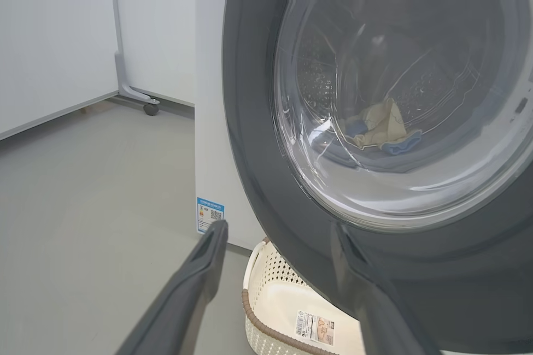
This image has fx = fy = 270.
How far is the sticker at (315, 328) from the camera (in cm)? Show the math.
Physical span ~ 7.8 cm
Opposite edges: (296, 322), (333, 334)
Apparent span = sqrt((333 - 296)**2 + (334 - 322)**2) = 39 px
Depth = focal length * physical span / apparent span = 270 * 7.8 / 39 = 54.0 cm
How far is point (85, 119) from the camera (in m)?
1.06
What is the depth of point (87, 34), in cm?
92.8
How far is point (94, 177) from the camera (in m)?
0.79
